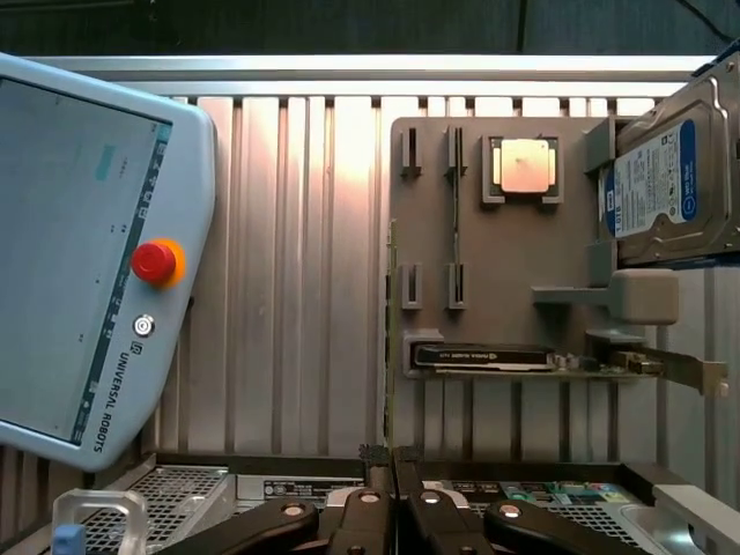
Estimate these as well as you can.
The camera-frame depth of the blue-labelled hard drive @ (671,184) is twenty-seven centimetres.
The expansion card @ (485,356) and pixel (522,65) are twenty-six centimetres apart.
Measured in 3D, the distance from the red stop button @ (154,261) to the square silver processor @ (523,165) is twenty-nine centimetres.
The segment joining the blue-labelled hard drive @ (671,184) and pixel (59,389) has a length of forty-six centimetres.
